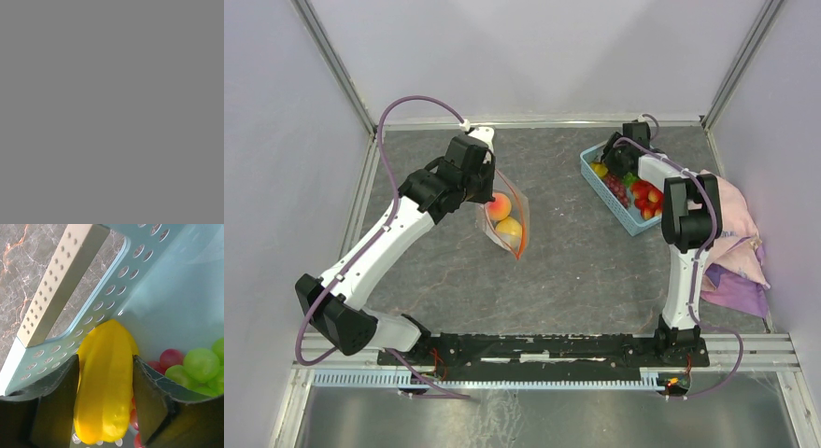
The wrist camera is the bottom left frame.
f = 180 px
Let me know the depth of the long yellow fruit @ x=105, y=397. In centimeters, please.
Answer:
Roughly 11.5cm.
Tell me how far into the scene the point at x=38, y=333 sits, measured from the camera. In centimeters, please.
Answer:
10.2cm, roughly.
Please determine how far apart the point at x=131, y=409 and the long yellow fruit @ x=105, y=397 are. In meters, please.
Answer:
~0.023m
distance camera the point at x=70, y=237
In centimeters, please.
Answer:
Looks like 7.4cm.
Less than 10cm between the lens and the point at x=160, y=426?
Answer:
Yes.
